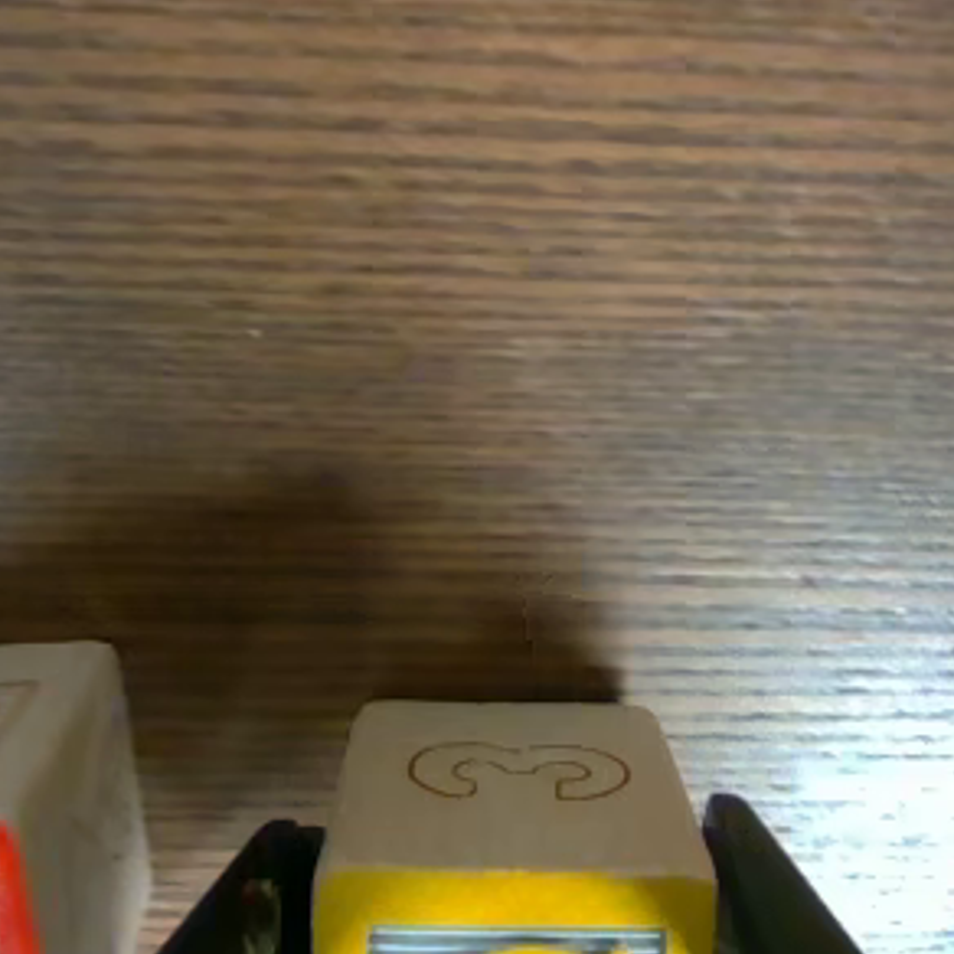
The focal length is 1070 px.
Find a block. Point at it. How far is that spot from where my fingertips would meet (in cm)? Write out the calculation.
Where the fingertips would meet: pixel (467, 877), depth ≈ 9.5 cm
Block: pixel (517, 877), depth ≈ 7.5 cm
Forward = object depth - fingertip depth = 7.5 - 9.5 = -2.0 cm
Right of the fingertips ≈ 0.4 cm
Down from the fingertips ≈ -0.7 cm
Straight-line distance = sqrt(forward^2 + right^2 + down^2) = sqrt((-2.0)^2 + 0.4^2 + (-0.7)^2) = 2.2 cm
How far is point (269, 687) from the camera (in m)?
0.10
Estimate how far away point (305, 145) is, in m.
0.09
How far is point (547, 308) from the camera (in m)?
0.10
